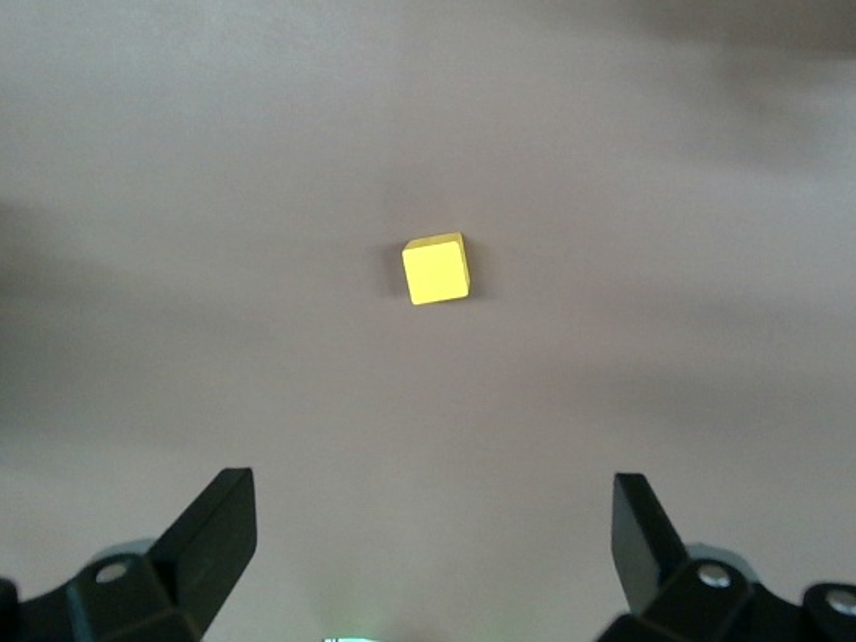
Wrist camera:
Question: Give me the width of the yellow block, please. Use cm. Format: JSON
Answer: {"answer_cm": 5.2}

